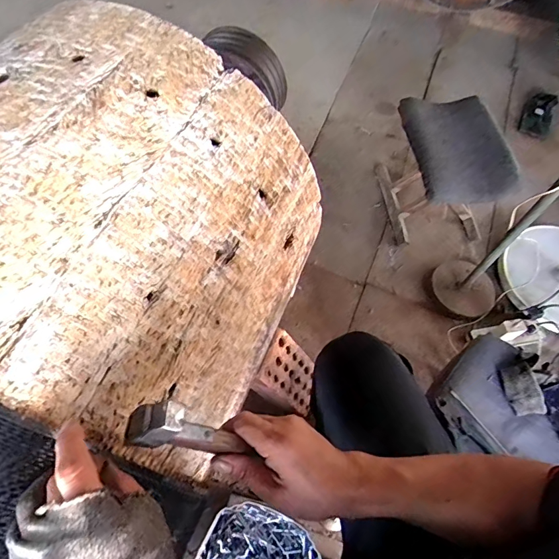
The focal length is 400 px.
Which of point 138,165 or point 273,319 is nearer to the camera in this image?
point 138,165

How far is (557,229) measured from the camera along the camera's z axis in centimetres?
112.9

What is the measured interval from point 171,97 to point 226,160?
9.1 cm

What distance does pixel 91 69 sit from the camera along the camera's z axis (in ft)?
1.443

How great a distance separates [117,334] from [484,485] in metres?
0.376

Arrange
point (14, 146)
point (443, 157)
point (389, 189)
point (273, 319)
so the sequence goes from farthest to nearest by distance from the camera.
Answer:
point (389, 189) > point (443, 157) > point (273, 319) > point (14, 146)

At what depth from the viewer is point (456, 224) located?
1.155m

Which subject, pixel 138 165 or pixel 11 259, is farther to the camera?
pixel 138 165

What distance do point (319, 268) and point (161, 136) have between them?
72.5 cm

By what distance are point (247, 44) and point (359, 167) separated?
0.597 m

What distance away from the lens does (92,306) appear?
0.361m

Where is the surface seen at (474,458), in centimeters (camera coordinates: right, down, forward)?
(19.4, 17.8, 40.2)

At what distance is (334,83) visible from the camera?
4.641 ft

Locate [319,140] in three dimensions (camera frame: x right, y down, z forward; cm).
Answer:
(13.1, -45.3, 131.6)

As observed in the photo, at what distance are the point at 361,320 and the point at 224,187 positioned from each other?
0.677m

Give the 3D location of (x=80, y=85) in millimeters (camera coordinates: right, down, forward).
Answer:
(-211, -205, 427)

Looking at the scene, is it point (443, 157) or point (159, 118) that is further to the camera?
point (443, 157)

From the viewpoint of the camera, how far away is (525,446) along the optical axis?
0.703 meters

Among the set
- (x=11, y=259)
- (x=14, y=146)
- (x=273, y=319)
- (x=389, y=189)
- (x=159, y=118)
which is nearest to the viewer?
(x=11, y=259)

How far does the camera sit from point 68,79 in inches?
16.88

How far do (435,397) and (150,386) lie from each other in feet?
1.772

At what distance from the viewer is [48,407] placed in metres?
0.327

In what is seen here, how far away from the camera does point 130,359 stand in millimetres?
374
